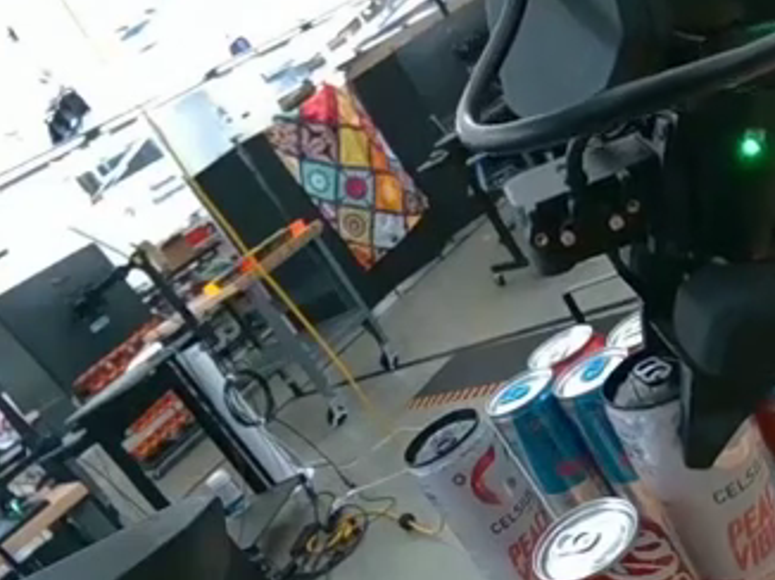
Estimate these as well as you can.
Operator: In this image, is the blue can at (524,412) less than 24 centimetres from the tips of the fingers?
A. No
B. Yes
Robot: A
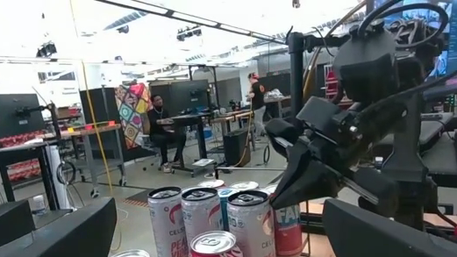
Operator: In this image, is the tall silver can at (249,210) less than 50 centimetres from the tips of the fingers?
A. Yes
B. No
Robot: A
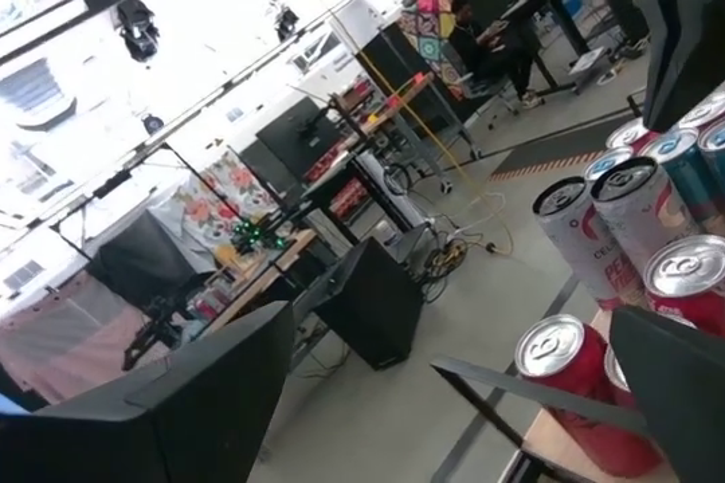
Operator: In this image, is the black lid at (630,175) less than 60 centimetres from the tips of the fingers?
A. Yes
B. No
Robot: A
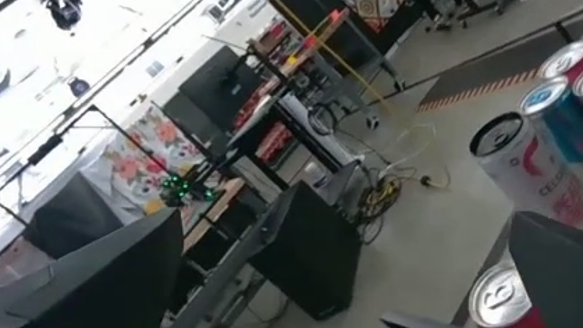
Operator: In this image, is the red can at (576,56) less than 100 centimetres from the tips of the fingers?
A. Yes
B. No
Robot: A
